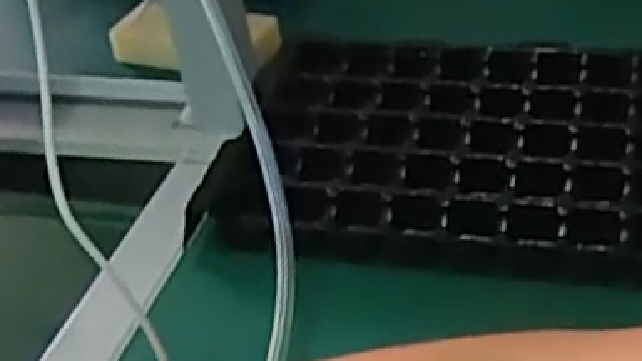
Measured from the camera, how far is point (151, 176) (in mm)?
743

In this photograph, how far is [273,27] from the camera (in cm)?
76.1

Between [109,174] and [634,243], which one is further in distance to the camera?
[109,174]

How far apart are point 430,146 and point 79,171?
285 mm

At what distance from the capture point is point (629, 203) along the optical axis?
1.796ft

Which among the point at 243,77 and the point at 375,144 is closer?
the point at 243,77

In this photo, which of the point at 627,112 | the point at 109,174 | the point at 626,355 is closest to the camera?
the point at 626,355

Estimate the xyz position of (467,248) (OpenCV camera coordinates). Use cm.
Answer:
(8.0, 3.7, 54.8)

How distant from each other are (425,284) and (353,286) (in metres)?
0.040

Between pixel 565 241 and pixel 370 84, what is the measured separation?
0.186 metres

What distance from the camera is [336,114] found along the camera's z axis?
2.102 ft

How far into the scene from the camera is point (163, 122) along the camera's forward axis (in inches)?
29.75

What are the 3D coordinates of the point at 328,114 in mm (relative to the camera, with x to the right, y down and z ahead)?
(5, -42, 641)

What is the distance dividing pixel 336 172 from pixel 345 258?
66mm

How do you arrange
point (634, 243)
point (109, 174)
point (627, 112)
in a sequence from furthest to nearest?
1. point (109, 174)
2. point (627, 112)
3. point (634, 243)

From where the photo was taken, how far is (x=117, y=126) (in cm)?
76.4

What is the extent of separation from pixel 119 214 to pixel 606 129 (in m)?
0.322

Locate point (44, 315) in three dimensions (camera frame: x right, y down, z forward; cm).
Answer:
(-22.7, 11.1, 84.9)

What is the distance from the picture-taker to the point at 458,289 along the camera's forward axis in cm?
54.9

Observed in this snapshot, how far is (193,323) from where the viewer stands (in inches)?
22.32

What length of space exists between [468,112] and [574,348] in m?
0.308

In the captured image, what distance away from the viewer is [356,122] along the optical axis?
24.94 inches
